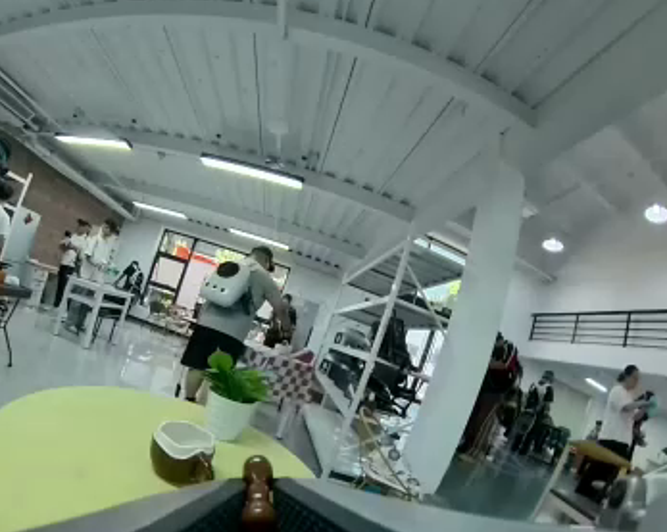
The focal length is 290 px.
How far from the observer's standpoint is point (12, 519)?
0.330 ft

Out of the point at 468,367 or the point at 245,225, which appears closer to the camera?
the point at 468,367

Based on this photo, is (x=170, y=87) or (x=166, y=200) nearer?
(x=170, y=87)

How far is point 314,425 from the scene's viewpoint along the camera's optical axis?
242.7 cm

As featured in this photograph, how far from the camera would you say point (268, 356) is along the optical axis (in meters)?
2.007

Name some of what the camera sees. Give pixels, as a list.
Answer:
- thin spoon [258,506]
- cup [183,450]

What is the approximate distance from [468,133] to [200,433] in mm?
2518

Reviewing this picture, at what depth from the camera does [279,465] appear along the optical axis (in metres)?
0.475

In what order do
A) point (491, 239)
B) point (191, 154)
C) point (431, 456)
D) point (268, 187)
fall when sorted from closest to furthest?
point (431, 456)
point (491, 239)
point (191, 154)
point (268, 187)

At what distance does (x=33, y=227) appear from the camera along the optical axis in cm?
280.3

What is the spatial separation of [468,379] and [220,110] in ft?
9.686

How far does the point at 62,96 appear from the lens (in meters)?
2.290

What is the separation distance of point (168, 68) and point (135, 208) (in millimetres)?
2879

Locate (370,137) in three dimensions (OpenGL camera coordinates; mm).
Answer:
(338, 1100, -2544)

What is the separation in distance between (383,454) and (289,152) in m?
2.825

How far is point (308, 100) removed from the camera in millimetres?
2293

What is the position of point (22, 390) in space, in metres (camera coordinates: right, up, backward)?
(-1.928, -0.711, -1.027)

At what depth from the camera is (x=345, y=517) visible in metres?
0.066
